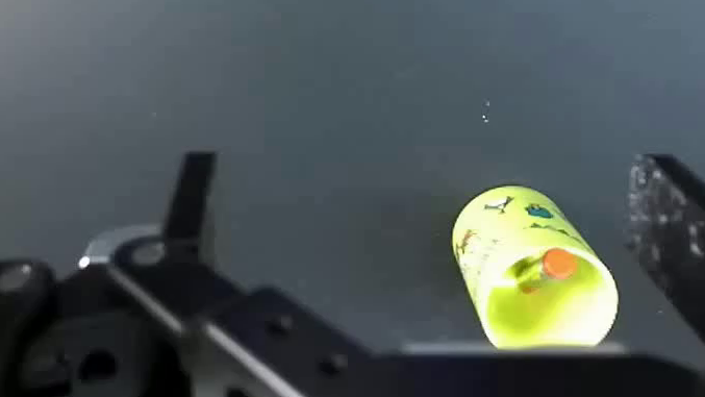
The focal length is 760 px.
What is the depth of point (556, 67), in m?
0.544
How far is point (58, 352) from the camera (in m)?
0.109
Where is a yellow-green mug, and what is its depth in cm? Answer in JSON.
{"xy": [528, 307], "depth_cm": 54.9}
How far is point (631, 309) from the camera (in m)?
0.603
